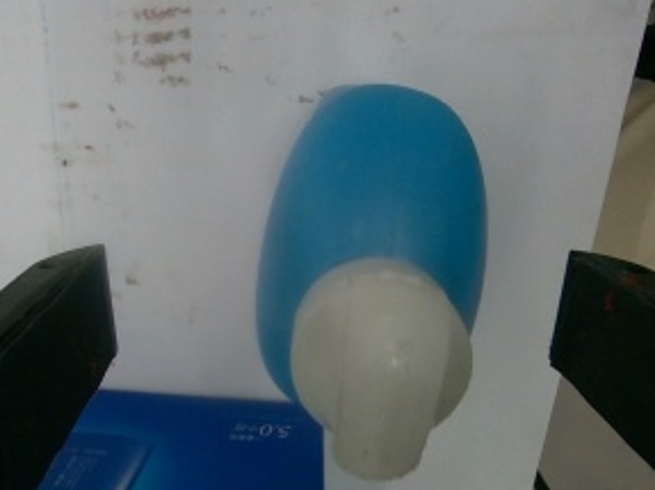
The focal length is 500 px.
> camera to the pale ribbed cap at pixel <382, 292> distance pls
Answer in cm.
8.9 cm.
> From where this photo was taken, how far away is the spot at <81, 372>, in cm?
8.2 cm.
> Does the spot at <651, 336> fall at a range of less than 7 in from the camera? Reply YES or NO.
YES.
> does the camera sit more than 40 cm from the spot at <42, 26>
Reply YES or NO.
NO.
